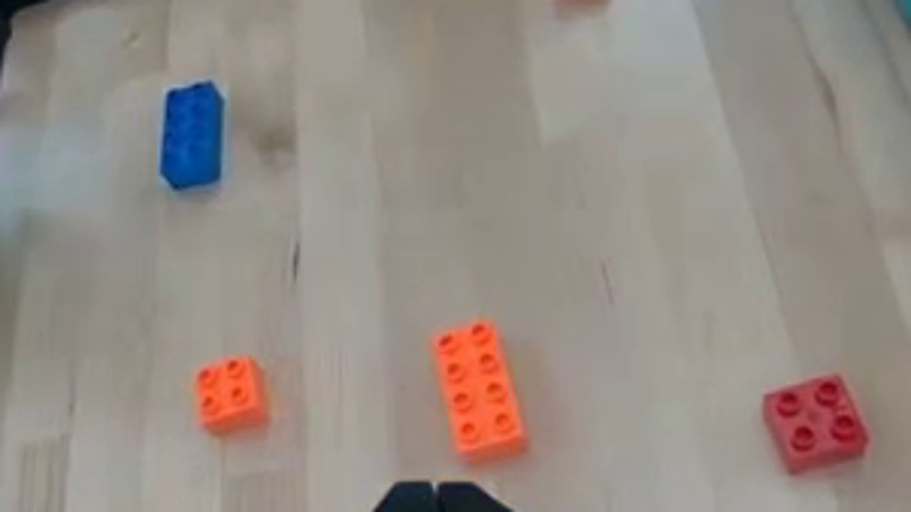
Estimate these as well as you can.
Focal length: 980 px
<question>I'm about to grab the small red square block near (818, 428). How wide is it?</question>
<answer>3.6 cm</answer>
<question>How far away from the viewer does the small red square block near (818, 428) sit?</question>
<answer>40.8 cm</answer>
